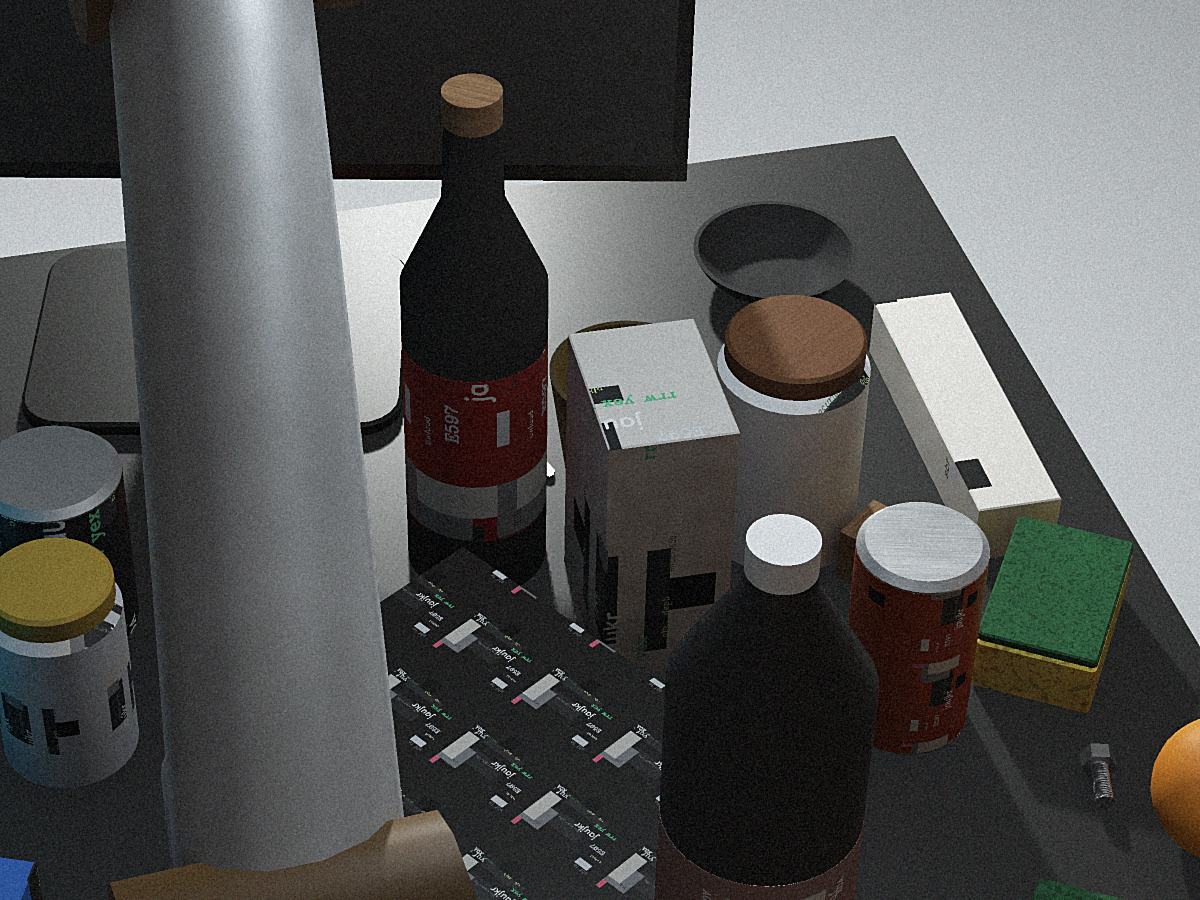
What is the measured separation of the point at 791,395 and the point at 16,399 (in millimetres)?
478

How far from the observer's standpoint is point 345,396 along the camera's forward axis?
0.789m

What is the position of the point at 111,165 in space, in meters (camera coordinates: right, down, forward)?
(-0.276, -0.161, 1.611)

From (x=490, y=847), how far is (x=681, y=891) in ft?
0.486

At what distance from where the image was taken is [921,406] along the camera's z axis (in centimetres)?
162.2

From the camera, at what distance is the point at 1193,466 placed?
3.068 m

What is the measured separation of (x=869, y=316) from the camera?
1.736 m

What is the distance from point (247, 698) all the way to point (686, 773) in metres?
0.459

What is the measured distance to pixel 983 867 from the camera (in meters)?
1.403

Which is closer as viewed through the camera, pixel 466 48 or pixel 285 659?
pixel 285 659

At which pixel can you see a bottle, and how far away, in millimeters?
[475, 356], 1433 millimeters

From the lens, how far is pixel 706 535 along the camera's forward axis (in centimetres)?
144.3

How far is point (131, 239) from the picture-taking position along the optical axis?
31.95 inches

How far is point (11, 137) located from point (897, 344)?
519mm

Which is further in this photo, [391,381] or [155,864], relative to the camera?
[391,381]

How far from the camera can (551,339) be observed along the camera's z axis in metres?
1.713

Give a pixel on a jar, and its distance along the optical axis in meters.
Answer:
(64, 665), 1.368 meters

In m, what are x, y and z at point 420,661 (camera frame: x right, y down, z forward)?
(-0.090, 0.106, 1.428)

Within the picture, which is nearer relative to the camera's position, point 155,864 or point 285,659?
point 285,659
